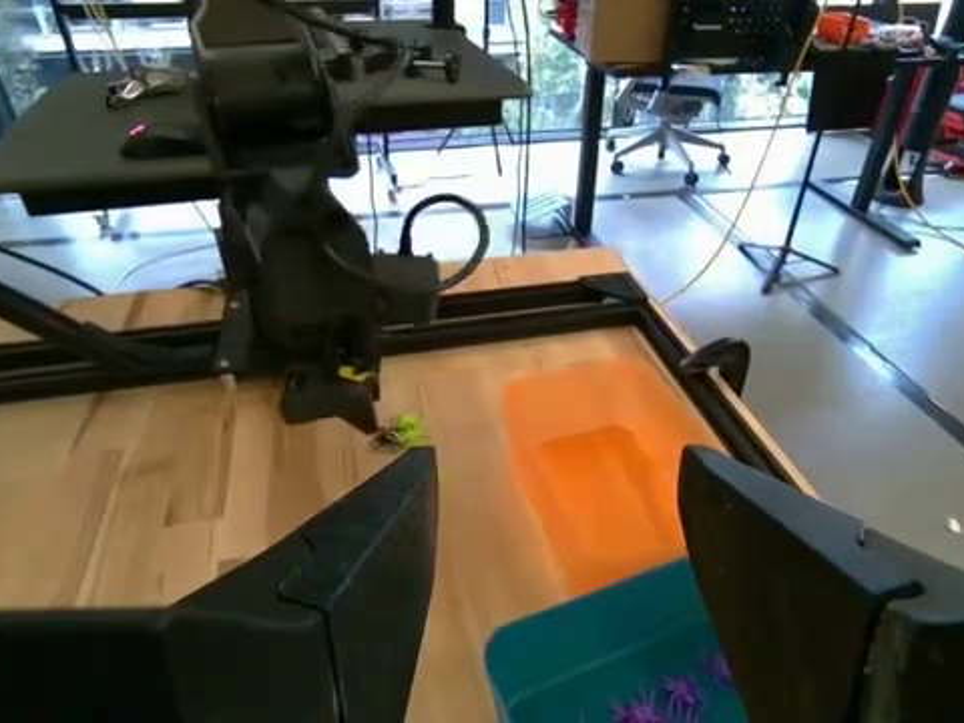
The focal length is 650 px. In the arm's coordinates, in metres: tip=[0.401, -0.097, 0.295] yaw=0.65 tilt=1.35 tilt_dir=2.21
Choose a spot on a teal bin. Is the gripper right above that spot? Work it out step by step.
Teal bin: pixel (585, 659)
Spot straight below the gripper: below the picture
Error right in the picture: about 0.042 m
Error up in the picture: about 0.145 m
Picture right, in the arm's axes = (cos(yaw), sin(yaw)) = (cos(0.65), sin(0.65)) = (0.796, 0.605)
Picture up, in the arm's axes = (-sin(yaw), cos(yaw)) = (-0.605, 0.796)
Move = error right * picture right + error up * picture up = 0.042 * (0.796, 0.605) + 0.145 * (-0.605, 0.796) = (-0.054, 0.141) m
New position = tip + move = (0.401, -0.097) + (-0.054, 0.141) = (0.347, 0.044) m
Distance to move = sqrt((-0.054)^2 + 0.141^2) = 0.151 m
Lined up (within 0.02 m)? 0.151 >= 0.02, so no
